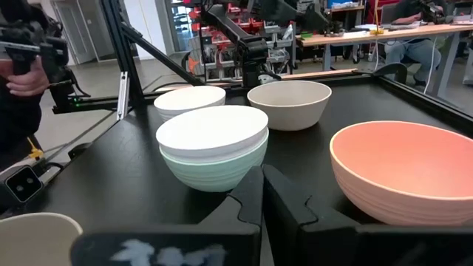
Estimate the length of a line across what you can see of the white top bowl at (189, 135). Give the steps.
Real size ≈ 13.3 cm
Edge pixels: (159, 143), (267, 125)
Size in the image = √((267 - 159)² + (143 - 125)²) = 109 px
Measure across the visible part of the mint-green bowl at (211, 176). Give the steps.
Real size ≈ 11.1 cm
Edge pixels: (173, 172), (262, 161)
Size in the image = √((262 - 173)² + (172 - 161)²) = 90 px
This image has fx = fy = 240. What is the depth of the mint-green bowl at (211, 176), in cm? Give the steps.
Distance = focal length · real size / size in the image = 240 · 11.1 / 90 = 29.6 cm
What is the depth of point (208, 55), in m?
2.334
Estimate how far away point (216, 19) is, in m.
0.731
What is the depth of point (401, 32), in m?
2.038
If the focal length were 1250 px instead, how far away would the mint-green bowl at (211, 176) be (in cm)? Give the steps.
Distance = focal length · real size / size in the image = 1250 · 11.1 / 90 = 154.2 cm
